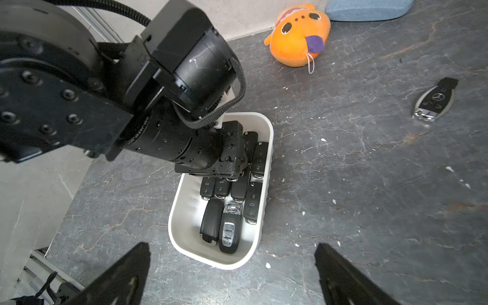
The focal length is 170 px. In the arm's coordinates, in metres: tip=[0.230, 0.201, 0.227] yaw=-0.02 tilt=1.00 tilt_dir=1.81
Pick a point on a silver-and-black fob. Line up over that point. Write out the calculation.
Silver-and-black fob: pixel (229, 231)
Where the gripper would land: (286, 250)
Offset right in the image ≈ -0.091 m
Offset up in the image ≈ 0.027 m
Image right, in the arm's axes = (cos(yaw), sin(yaw)) = (cos(-0.02), sin(-0.02)) = (1.000, -0.020)
Image up, in the arm's axes = (-sin(yaw), cos(yaw)) = (0.020, 1.000)
Move = offset right × image right + offset up × image up = -0.091 × (1.000, -0.020) + 0.027 × (0.020, 1.000) = (-0.090, 0.029) m
New position = tip + move = (0.230, 0.201) + (-0.090, 0.029) = (0.140, 0.230) m
Distance to move = √((-0.090)² + 0.029²) = 0.095 m
Lined up before the move (within 0.02 m)? 0.095 ≥ 0.02, so no
